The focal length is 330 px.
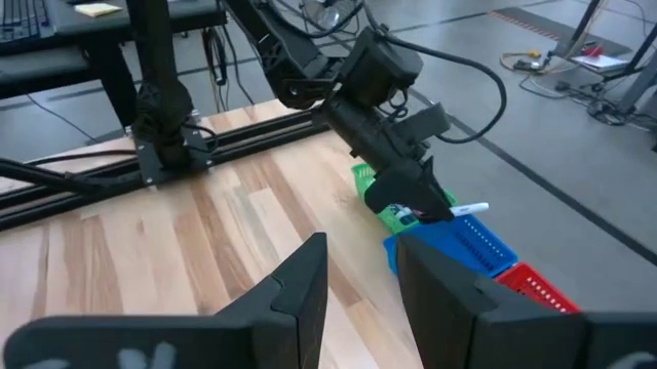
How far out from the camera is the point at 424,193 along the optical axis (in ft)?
1.271

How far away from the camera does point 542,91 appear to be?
8.818 ft

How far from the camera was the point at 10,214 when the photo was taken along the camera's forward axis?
0.534 m

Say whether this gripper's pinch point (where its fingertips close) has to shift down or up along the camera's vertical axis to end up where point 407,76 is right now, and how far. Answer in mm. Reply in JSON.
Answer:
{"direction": "up", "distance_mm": 135}

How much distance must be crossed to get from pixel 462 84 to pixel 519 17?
6.450ft

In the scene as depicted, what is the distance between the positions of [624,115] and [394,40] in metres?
2.941

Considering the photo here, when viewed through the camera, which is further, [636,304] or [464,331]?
[636,304]

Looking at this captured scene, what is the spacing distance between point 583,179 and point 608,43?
6.957ft

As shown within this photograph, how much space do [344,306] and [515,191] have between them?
68.30 inches

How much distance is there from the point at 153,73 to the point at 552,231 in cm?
184.2

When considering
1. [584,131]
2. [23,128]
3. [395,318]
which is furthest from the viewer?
[584,131]

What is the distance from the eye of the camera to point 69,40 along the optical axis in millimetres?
830

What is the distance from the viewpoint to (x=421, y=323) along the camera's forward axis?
0.275ft

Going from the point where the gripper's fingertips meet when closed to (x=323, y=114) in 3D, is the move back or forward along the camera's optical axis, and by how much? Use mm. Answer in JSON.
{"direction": "forward", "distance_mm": 302}

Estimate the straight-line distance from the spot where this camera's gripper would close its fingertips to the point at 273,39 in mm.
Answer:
334

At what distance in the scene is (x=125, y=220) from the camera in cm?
55.2

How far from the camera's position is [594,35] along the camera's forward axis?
10.720ft

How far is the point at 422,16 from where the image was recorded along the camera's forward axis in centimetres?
382.6

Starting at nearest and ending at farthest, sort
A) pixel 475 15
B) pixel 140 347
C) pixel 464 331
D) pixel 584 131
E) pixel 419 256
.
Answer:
pixel 140 347 < pixel 464 331 < pixel 419 256 < pixel 584 131 < pixel 475 15

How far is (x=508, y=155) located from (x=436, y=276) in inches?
90.55

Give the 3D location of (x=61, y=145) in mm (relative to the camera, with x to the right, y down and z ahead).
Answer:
(-1608, -251, 1974)

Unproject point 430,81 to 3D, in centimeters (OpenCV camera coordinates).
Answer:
(83.6, -87.5, 275.7)

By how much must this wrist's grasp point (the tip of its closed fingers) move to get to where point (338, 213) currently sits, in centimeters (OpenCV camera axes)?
(0.4, 2.8, 46.7)

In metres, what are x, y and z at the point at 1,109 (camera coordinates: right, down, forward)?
(-2.211, -0.524, 2.229)

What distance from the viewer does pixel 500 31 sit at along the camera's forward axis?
3.580m

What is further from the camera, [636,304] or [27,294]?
[636,304]

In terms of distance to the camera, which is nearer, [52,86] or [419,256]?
[419,256]
